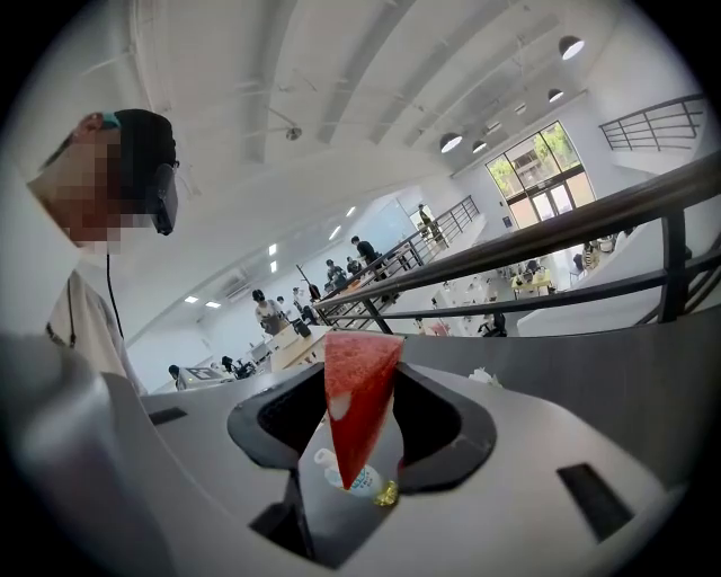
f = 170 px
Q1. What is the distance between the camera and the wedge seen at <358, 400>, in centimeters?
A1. 8.5 cm

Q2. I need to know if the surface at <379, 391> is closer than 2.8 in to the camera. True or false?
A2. false

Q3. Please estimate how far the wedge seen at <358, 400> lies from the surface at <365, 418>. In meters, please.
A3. 0.018 m

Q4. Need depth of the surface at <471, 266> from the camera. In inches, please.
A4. 18.6 in

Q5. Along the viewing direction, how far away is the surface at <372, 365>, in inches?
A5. 3.7 in

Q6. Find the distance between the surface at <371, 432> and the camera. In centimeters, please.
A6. 9.2 cm

